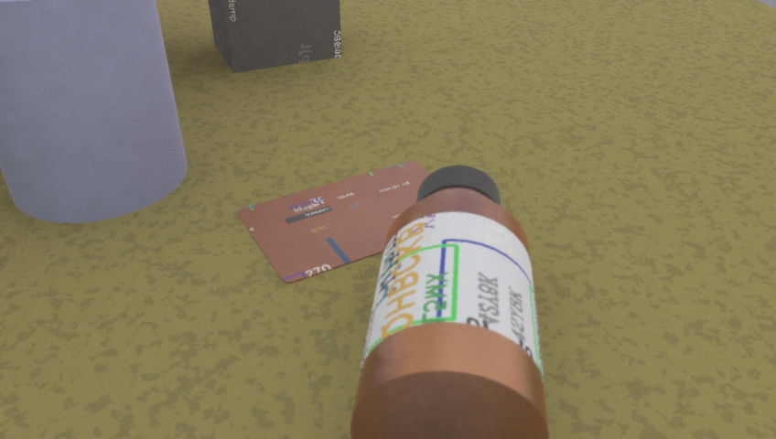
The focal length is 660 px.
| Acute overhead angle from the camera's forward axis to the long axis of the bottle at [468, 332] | 6° |
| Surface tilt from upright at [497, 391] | 0° |
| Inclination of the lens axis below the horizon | 35° |
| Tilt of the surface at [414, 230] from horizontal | 32° |
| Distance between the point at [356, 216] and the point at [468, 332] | 12.5 cm |
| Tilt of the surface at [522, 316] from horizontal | 47° |
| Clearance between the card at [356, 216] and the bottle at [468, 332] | 1.3 cm |
